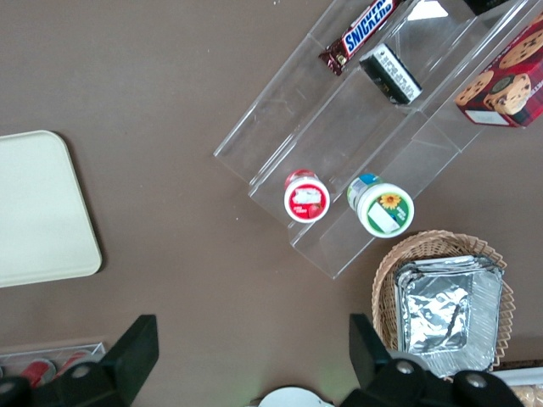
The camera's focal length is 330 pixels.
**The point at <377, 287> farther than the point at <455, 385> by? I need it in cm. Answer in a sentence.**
The point at <377, 287> is farther from the camera than the point at <455, 385> by 45.5 cm.

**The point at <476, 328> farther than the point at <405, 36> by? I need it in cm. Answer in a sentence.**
The point at <476, 328> is farther from the camera than the point at <405, 36> by 8.4 cm.

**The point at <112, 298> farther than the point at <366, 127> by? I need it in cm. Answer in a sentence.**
The point at <112, 298> is farther from the camera than the point at <366, 127> by 9.2 cm.

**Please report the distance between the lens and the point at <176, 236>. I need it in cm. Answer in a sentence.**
The point at <176, 236> has a depth from the camera of 59.3 cm.

